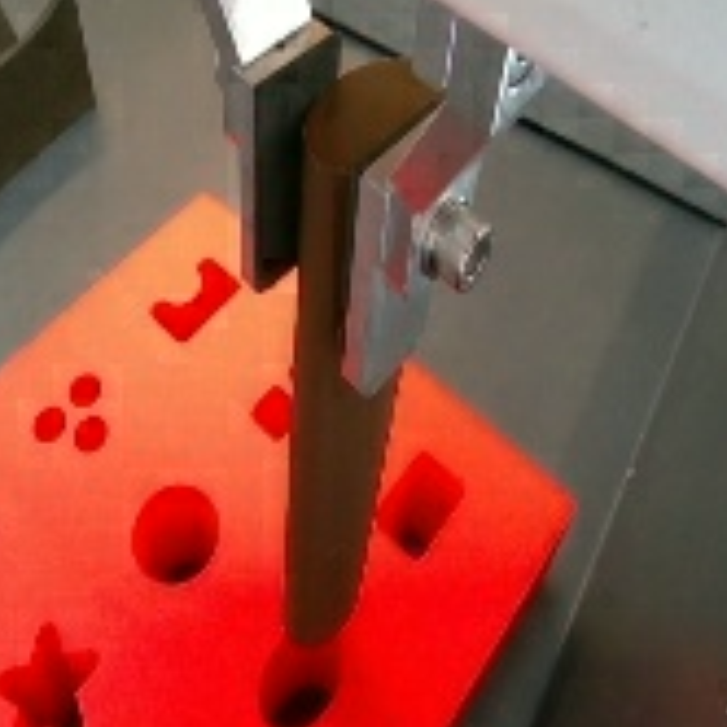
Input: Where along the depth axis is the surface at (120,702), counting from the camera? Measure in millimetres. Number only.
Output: 235
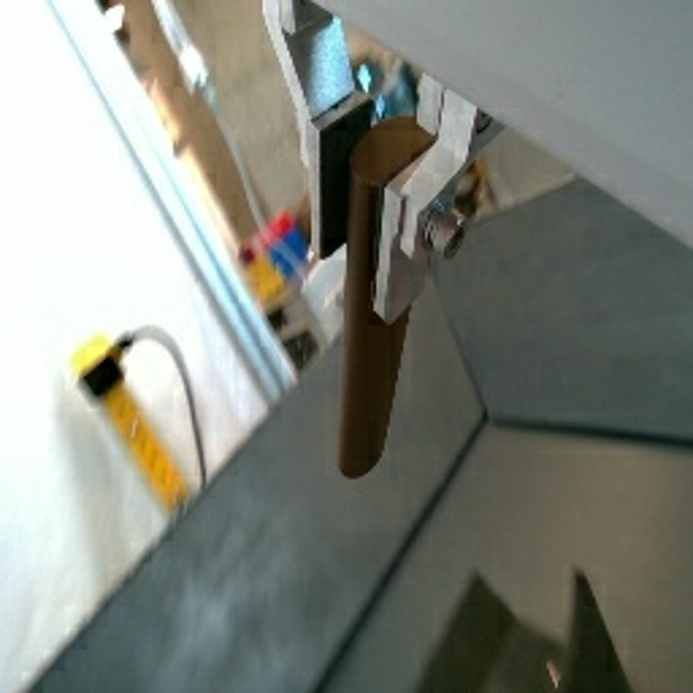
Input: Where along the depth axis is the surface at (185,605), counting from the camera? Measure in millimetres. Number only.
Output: 433
